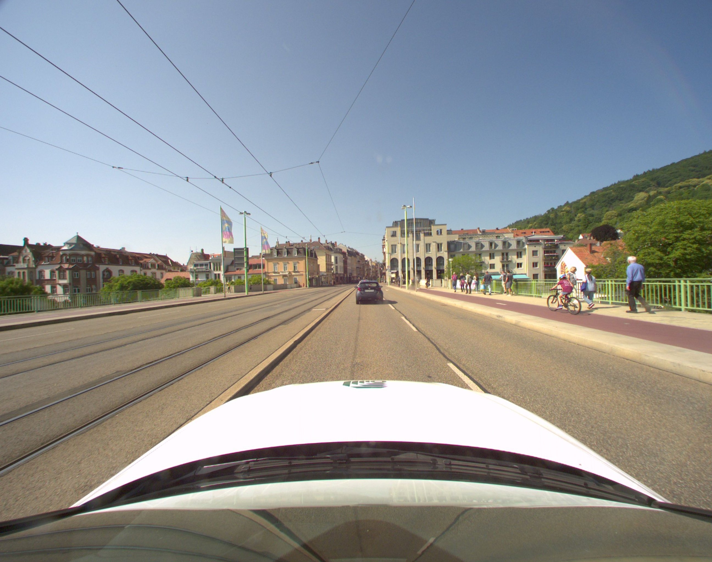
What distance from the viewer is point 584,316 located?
8.44 meters

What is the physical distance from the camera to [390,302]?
58.0ft

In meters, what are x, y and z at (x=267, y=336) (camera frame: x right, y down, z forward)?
(-2.45, 1.47, 7.02)

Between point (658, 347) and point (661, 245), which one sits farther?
point (661, 245)

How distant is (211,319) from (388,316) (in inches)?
285

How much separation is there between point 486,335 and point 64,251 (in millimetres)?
102184

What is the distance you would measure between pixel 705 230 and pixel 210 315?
4444 centimetres

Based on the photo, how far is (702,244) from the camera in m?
25.9

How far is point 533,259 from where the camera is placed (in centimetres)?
6292

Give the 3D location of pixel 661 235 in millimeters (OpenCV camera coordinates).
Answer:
(30688, -4452, 27166)

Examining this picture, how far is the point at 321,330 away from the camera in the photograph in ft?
26.4

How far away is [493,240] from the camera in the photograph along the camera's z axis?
6508cm

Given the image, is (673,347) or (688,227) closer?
(673,347)

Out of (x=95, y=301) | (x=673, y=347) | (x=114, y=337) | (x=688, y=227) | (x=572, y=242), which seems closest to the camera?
(x=673, y=347)

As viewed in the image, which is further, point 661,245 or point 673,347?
point 661,245

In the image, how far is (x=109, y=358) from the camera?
5.26m

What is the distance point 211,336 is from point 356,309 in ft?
24.9

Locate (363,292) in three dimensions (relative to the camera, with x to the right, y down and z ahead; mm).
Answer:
(175, 802, 16470)

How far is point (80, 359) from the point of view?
523cm

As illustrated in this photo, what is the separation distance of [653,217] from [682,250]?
513 centimetres

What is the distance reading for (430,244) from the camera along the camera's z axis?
67.0m

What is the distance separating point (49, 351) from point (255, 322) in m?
4.93

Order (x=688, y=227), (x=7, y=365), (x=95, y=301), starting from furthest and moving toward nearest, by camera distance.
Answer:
(x=688, y=227)
(x=95, y=301)
(x=7, y=365)
